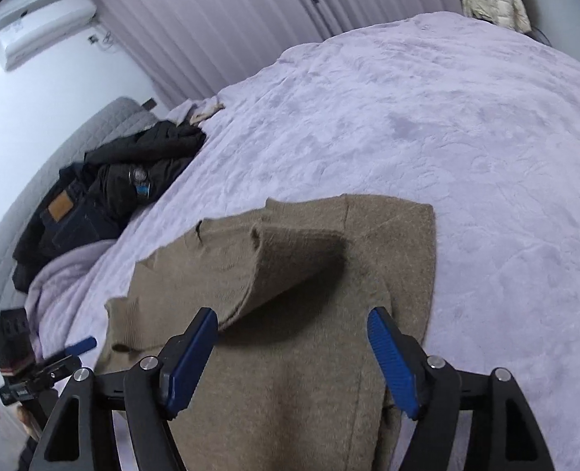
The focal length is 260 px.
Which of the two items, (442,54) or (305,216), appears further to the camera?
(442,54)

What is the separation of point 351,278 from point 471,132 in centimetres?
21.0

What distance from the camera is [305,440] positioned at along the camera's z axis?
0.119 metres

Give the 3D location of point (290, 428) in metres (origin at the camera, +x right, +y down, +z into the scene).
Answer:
(0.000, 0.124, 0.129)

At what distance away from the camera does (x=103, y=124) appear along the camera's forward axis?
1.113 metres

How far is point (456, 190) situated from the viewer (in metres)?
0.186

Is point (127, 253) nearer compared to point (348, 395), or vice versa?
point (348, 395)

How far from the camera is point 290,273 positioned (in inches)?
6.47

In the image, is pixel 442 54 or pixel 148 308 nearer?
pixel 148 308

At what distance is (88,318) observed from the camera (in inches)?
17.16

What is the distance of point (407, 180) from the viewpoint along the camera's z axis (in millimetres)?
223

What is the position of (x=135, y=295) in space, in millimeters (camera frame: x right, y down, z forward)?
(-247, 93, 343)

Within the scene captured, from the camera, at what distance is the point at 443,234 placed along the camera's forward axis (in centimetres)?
17.4

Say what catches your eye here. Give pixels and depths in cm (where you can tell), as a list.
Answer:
- folded band (293, 261)
- sweater (298, 397): 14.3 cm

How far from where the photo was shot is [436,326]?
0.138 metres

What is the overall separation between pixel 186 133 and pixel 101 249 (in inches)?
17.11

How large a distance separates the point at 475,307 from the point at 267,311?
15.6cm

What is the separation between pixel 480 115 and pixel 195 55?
1.938m
